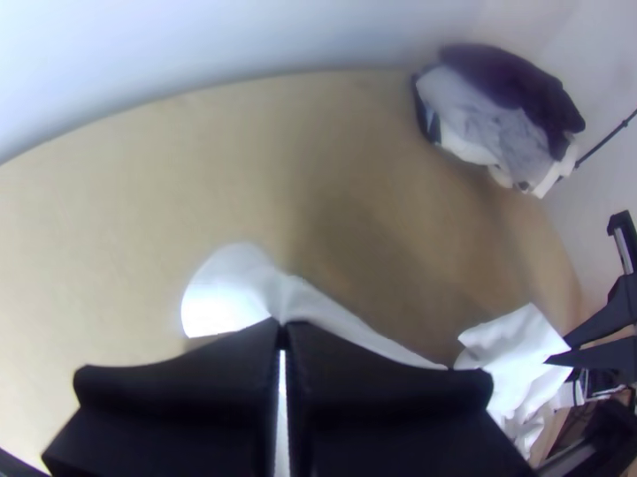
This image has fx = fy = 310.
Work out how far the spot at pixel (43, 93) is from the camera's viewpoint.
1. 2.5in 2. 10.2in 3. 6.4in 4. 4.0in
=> 2. 10.2in
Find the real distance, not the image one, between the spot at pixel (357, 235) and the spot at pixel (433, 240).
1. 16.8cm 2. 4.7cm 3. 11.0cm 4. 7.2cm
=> 3. 11.0cm
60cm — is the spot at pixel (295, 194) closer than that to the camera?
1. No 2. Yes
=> 2. Yes
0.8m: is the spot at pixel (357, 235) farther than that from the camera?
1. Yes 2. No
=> 2. No
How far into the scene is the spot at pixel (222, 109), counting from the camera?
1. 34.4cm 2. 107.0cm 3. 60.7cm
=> 1. 34.4cm
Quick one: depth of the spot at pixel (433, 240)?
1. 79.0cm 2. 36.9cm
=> 2. 36.9cm
